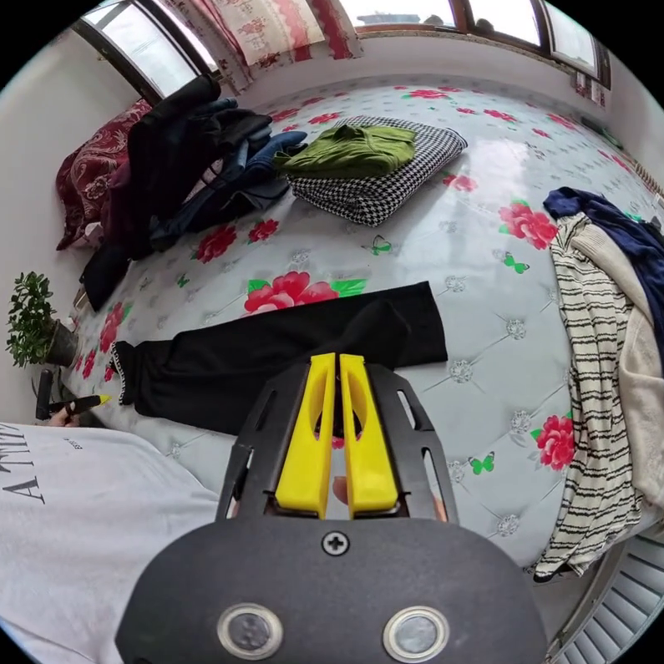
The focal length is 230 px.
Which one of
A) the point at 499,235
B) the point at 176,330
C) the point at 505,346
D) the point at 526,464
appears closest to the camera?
the point at 526,464

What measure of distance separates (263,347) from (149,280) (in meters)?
0.780

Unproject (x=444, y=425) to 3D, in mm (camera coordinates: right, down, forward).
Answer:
(194, 155, 352)

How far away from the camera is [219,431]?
457 mm

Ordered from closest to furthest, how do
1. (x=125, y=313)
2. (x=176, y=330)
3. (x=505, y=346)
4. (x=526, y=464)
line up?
(x=526, y=464) < (x=505, y=346) < (x=176, y=330) < (x=125, y=313)

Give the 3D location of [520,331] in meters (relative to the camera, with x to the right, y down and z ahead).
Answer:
(0.371, -0.013, 0.376)

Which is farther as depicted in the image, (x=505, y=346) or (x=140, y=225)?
(x=140, y=225)

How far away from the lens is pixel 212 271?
69.6 centimetres

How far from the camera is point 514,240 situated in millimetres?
455

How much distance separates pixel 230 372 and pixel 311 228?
1.443 feet

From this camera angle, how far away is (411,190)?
51.6 centimetres

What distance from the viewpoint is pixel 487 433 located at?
326mm

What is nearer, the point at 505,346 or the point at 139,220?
the point at 505,346

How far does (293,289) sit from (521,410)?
0.544 meters

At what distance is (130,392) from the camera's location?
581 millimetres

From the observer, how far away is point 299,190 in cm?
67.0

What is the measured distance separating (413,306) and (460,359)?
0.451ft

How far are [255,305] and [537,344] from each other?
639mm

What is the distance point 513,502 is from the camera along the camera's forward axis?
0.849 feet

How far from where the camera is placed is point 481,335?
1.298 feet

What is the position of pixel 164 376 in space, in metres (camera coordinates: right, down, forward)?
(-0.479, 0.114, 0.561)

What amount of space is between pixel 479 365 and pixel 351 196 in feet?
1.619
